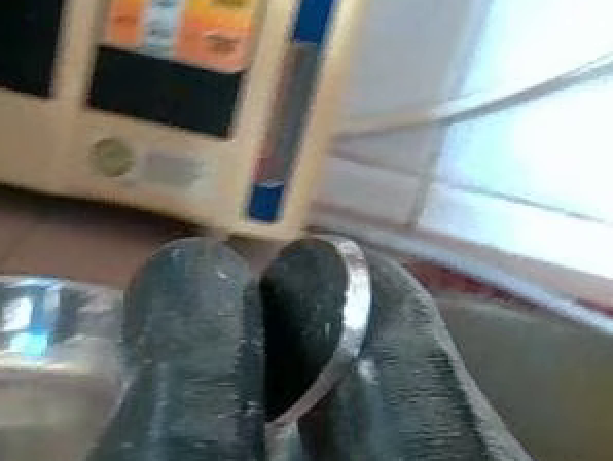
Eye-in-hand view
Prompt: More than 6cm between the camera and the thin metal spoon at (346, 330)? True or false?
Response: True

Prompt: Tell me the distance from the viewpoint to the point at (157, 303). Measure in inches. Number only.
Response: 3.3

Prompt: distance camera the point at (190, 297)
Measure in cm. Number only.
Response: 8.5

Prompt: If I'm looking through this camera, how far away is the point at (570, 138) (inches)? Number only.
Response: 22.5

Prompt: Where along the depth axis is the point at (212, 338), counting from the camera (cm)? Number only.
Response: 7.7

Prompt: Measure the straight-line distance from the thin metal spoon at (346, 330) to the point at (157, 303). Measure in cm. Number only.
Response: 2.0

